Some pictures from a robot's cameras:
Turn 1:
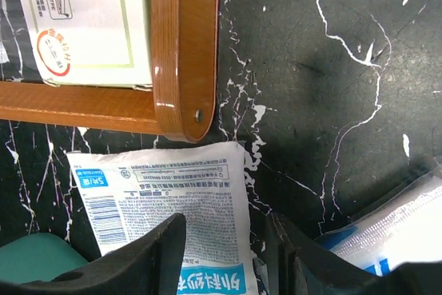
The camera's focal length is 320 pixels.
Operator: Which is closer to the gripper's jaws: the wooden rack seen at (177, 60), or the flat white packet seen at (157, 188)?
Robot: the flat white packet
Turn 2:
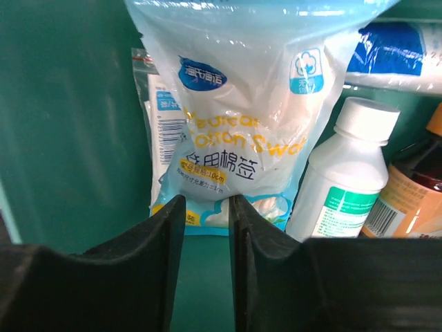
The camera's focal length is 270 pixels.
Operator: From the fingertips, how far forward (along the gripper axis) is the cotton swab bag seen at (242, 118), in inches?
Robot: about 0.4 inches
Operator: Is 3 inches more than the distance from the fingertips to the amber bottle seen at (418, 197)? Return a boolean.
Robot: false
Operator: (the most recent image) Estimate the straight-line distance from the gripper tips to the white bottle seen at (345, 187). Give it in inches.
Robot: about 3.0 inches
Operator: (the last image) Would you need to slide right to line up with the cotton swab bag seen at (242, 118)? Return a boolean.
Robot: true
